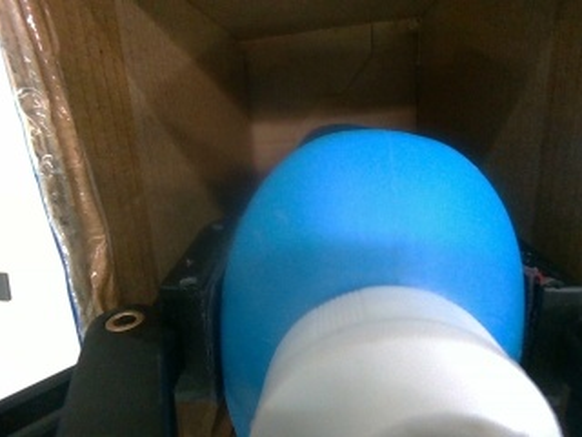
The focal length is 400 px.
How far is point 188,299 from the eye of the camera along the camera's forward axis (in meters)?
0.07

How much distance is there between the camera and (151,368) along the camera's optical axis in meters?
0.06

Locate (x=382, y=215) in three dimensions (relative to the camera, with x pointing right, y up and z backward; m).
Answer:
(0.016, 0.000, -0.067)

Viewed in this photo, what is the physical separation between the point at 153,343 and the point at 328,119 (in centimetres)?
18.1

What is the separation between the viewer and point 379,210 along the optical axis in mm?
67

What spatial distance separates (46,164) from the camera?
64mm

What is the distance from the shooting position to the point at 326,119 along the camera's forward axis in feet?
0.73

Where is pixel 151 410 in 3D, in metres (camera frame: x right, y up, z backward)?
(-0.018, -0.026, -0.053)

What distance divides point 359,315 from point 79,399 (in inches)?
1.58

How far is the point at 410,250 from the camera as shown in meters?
0.07

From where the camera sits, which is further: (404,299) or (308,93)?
(308,93)

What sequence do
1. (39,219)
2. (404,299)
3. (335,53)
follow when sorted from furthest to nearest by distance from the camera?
(39,219) > (335,53) > (404,299)

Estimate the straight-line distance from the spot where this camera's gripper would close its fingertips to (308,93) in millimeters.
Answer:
132

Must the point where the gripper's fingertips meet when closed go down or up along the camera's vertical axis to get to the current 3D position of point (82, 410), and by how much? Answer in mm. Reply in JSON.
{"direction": "down", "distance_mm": 18}

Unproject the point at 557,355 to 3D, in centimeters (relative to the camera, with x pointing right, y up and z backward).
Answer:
(5.1, -2.7, -7.3)

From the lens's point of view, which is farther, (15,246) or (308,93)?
(15,246)

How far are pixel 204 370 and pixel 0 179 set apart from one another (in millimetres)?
265

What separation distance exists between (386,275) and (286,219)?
20mm

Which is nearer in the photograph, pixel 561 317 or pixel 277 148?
pixel 561 317

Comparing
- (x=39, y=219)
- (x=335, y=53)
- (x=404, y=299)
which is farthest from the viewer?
(x=39, y=219)

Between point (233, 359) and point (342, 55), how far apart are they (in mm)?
182

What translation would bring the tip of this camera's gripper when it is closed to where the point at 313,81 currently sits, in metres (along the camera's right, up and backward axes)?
(-0.003, 0.083, -0.105)

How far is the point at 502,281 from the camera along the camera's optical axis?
70 millimetres

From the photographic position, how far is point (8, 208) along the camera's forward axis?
27.3 centimetres

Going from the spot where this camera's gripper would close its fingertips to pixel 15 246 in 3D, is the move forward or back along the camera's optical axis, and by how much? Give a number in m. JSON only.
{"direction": "forward", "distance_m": 0.168}

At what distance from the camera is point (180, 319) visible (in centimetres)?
7.3
